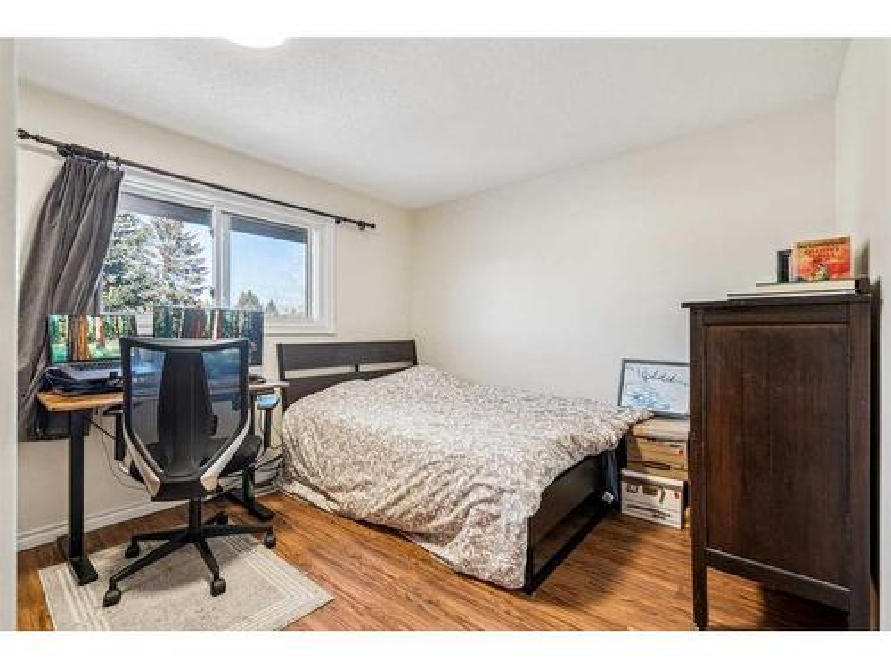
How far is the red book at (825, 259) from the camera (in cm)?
141.0
